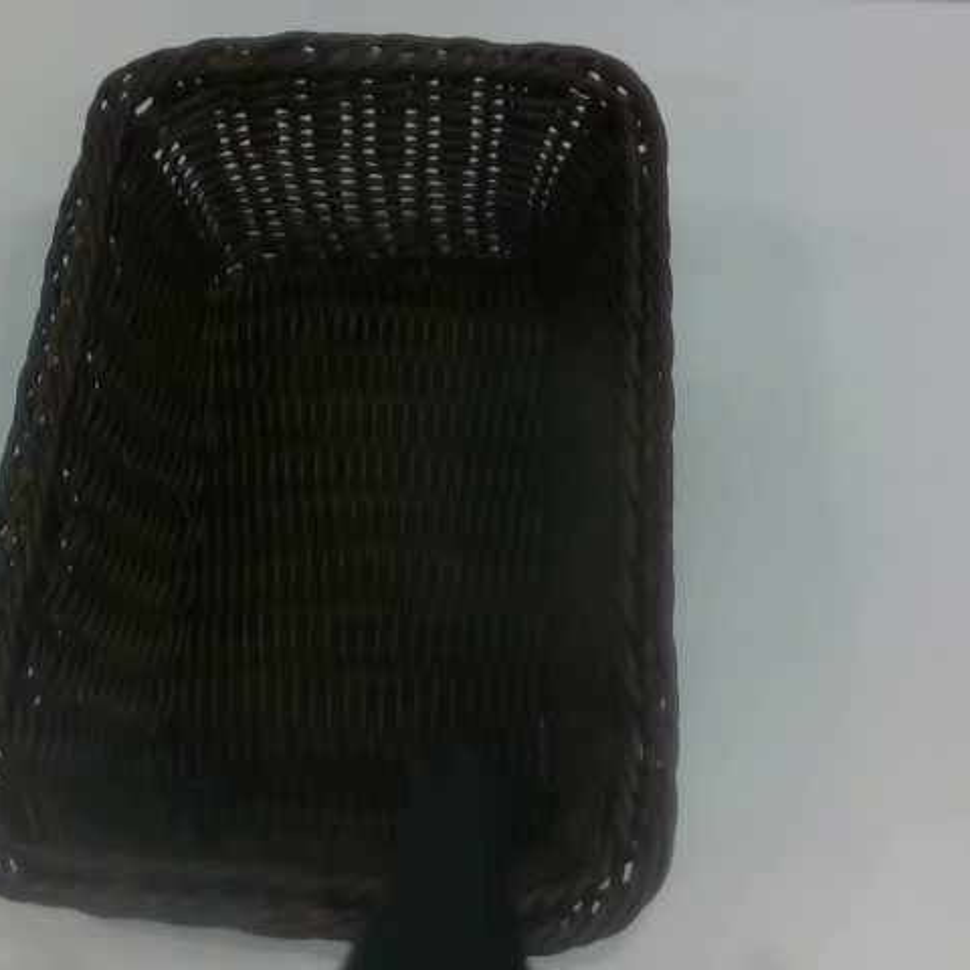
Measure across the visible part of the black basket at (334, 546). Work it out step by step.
Actual size: about 20.0 cm
Edge pixels: (2, 460), (671, 509)
Size in pixels = sqrt((671 - 2)^2 + (509 - 460)^2) = 671 px
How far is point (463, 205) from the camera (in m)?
0.481
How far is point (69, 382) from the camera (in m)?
0.393
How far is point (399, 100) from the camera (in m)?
0.445
